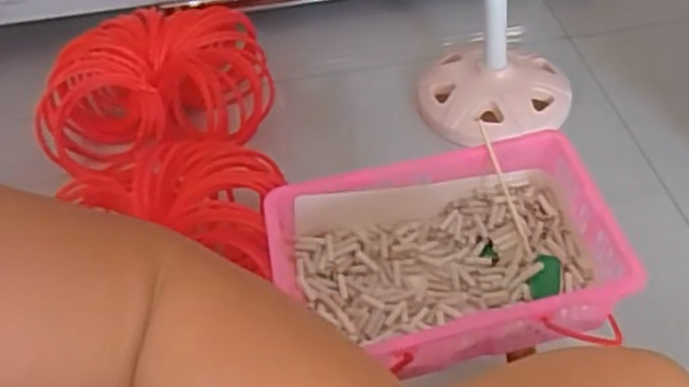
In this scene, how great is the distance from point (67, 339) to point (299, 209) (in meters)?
0.461

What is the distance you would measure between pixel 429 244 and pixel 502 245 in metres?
0.077

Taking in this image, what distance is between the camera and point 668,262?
104.3 cm

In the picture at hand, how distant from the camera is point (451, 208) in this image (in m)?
0.776

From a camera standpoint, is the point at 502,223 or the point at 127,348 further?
the point at 502,223

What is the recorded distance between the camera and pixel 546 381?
39.7 cm

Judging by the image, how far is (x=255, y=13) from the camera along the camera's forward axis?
1.471 metres

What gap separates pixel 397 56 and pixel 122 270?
1.206m

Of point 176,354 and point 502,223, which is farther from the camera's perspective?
point 502,223

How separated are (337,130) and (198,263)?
4.410 feet

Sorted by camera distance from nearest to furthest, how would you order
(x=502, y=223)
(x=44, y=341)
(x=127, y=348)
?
(x=44, y=341)
(x=127, y=348)
(x=502, y=223)

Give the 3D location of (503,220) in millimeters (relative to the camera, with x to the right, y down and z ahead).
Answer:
(169, 27, 753)

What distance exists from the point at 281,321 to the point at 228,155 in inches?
29.34

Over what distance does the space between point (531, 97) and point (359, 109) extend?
46.8cm

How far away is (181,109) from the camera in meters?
1.298

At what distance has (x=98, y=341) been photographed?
0.310m

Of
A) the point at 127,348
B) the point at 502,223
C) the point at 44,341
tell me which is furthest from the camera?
the point at 502,223

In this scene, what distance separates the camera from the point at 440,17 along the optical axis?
1529mm

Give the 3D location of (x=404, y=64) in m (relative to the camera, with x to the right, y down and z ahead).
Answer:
(0.125, -0.265, 1.438)

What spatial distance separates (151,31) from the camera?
129.2cm

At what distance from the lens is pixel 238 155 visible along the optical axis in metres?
1.058

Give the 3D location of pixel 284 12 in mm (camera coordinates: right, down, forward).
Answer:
(-122, -378, 1479)
